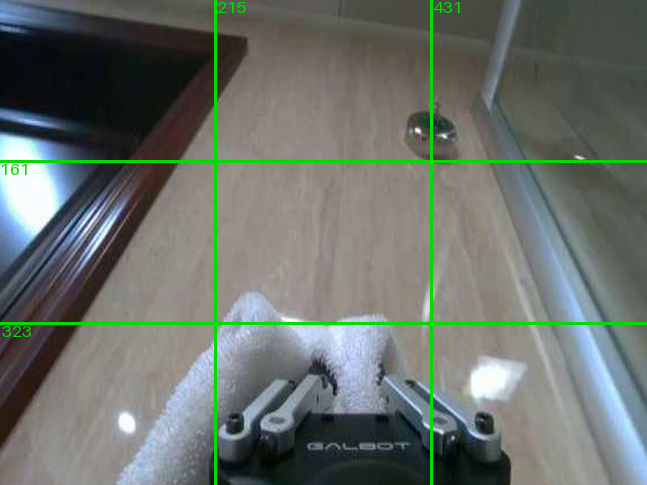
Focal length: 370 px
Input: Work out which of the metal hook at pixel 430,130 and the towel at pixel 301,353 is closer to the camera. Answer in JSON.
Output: {"value": "towel"}
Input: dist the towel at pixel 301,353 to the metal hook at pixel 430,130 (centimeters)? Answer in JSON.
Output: {"value_cm": 52.3}
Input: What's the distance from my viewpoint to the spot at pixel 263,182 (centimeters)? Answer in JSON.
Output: {"value_cm": 55.7}
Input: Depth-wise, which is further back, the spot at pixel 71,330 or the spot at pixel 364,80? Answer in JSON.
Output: {"value": "spot at pixel 364,80"}
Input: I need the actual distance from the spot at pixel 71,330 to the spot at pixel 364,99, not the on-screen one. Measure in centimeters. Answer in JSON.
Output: {"value_cm": 59.4}
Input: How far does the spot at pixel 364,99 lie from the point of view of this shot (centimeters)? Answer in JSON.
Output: {"value_cm": 76.5}
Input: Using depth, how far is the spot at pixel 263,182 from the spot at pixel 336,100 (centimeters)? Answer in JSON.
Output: {"value_cm": 27.0}
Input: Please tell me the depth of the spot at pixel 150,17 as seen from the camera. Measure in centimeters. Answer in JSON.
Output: {"value_cm": 97.0}
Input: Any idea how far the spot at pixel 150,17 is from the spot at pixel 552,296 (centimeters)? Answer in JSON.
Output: {"value_cm": 102.2}
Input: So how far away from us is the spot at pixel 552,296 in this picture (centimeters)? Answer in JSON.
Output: {"value_cm": 43.9}
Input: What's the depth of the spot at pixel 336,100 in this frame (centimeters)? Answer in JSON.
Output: {"value_cm": 74.9}
